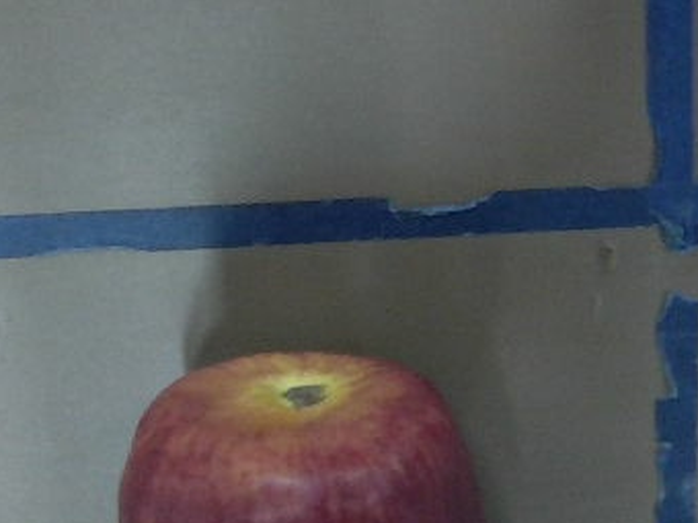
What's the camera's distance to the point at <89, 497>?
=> Looks like 23.6 cm.
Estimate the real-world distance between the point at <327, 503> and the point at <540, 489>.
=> Estimated: 8.7 cm.
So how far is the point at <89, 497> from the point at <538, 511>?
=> About 11.0 cm.
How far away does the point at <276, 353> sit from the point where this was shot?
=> Depth: 21.4 cm.
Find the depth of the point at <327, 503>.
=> It's roughly 16.2 cm from the lens.
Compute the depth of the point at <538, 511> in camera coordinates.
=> Around 23.4 cm.
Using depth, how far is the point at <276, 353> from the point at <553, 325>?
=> About 6.4 cm, straight-line.
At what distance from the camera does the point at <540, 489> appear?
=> The point at <540, 489> sits about 23.2 cm away.
